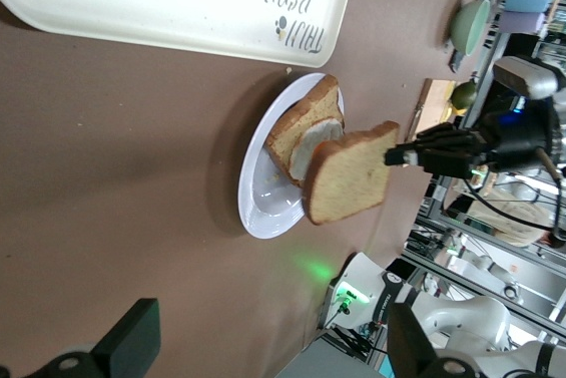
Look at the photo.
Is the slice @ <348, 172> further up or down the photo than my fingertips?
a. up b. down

a

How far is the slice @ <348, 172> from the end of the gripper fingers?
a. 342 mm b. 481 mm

a

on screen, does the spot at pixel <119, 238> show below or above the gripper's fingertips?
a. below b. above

b

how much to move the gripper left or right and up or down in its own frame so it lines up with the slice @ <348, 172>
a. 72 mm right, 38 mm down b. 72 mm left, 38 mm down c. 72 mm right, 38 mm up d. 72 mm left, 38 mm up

c

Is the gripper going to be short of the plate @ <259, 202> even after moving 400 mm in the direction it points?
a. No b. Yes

a

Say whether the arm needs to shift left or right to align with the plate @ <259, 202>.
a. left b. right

a

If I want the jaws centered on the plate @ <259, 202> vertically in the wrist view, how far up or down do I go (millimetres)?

4 mm up

